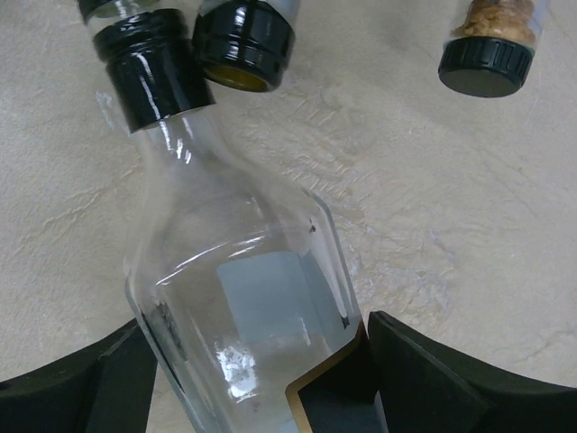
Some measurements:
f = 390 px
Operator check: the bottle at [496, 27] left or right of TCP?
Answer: right
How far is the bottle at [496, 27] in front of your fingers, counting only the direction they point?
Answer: 0.051 meters
